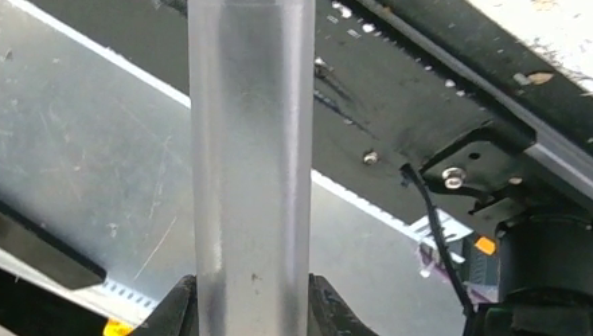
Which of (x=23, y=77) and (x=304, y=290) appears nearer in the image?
(x=304, y=290)

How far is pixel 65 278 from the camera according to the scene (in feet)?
2.094

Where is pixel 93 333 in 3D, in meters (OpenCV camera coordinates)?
(-0.344, 0.280, 0.942)

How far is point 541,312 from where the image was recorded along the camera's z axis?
1.038 ft

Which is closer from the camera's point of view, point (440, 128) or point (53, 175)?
point (440, 128)

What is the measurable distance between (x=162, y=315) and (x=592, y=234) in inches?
13.33

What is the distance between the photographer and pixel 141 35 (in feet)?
1.154

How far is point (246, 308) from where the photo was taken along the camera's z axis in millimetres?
120

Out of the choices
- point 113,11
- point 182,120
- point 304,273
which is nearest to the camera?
point 304,273

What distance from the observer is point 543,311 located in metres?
0.316

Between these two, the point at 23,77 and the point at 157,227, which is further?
the point at 157,227

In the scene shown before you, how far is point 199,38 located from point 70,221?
0.498 metres

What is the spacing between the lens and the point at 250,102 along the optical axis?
113 millimetres

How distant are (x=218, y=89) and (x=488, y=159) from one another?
0.285 m

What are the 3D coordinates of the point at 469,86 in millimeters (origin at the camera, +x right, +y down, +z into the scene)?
(98, -46, 343)

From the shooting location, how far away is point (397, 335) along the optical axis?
0.585 m

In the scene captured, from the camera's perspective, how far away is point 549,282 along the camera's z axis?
1.131 feet

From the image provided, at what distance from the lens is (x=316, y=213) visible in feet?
1.496

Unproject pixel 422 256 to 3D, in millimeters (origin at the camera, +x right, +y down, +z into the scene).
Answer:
(100, 71, 467)

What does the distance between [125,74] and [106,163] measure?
111 mm

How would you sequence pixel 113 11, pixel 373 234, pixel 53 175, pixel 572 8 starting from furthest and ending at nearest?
pixel 53 175
pixel 373 234
pixel 113 11
pixel 572 8

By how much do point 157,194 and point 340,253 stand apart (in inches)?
6.38

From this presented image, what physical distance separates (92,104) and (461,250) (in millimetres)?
297
